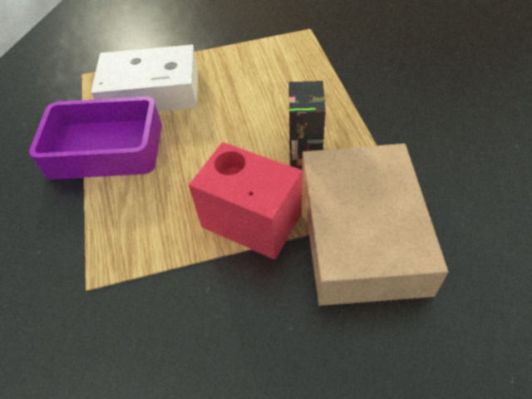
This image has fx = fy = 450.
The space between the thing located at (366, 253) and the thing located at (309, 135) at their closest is 13 millimeters.
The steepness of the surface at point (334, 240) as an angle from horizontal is 0 deg.
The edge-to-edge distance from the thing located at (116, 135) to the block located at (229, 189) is 101 millimeters.
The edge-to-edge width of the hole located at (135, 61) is 17 millimeters.
